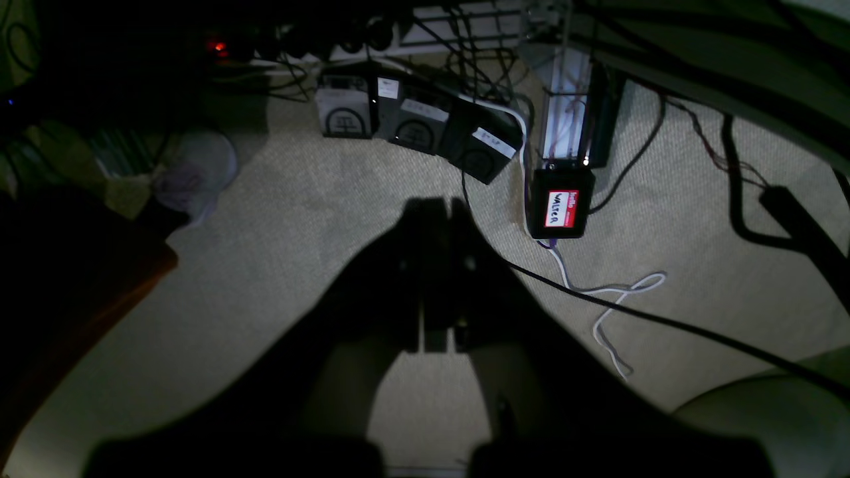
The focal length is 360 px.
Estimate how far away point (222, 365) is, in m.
1.110
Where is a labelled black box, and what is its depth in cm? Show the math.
Position in the image: (560, 205)
Edge pixels: (530, 203), (590, 203)
Apparent size = 590 - 530 = 60 px
True size ≈ 11.0 cm
Depth = focal length × true size / apparent size = 360 × 11.0 / 60 = 66.0 cm
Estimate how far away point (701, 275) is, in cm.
82.2
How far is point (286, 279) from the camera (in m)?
0.919
